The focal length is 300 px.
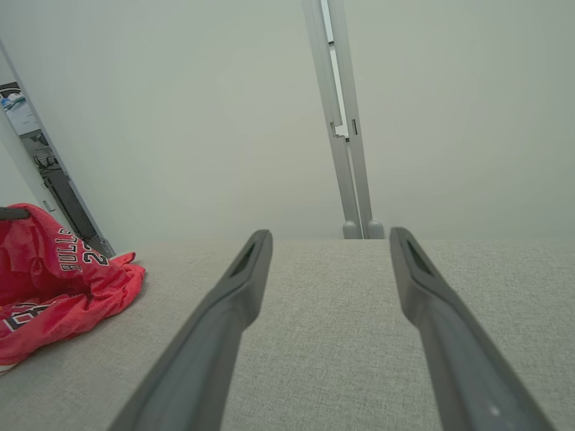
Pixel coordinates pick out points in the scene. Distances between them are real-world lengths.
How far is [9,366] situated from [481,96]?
0.84 m

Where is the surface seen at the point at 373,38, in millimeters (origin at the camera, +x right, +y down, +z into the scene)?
(176, -363, 581)

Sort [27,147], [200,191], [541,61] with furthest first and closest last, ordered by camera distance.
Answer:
[27,147], [200,191], [541,61]

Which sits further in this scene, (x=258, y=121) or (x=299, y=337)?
(x=258, y=121)

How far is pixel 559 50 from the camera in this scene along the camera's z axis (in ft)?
1.51

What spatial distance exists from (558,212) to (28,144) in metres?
1.66

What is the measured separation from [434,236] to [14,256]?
77.8 centimetres

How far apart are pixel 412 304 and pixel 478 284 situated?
269mm

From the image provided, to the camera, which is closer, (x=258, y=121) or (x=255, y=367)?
(x=255, y=367)

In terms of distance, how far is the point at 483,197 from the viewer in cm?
62.0

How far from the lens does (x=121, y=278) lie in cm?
45.5

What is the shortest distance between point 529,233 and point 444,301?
0.74 metres

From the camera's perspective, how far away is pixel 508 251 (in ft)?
1.10

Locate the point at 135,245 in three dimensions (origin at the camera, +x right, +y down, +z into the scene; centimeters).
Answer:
(-58.6, 11.8, 121.5)

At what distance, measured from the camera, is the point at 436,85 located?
0.57 metres

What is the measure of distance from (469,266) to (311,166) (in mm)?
503

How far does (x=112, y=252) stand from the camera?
4.192 ft

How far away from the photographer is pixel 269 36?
0.67 metres

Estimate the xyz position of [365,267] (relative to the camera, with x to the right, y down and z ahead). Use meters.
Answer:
(0.100, 0.067, 0.371)

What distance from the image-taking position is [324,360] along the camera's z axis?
0.847ft

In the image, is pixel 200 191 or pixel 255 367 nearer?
pixel 255 367

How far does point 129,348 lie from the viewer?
349mm

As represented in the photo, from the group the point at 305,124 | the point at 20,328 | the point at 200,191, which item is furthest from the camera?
the point at 200,191
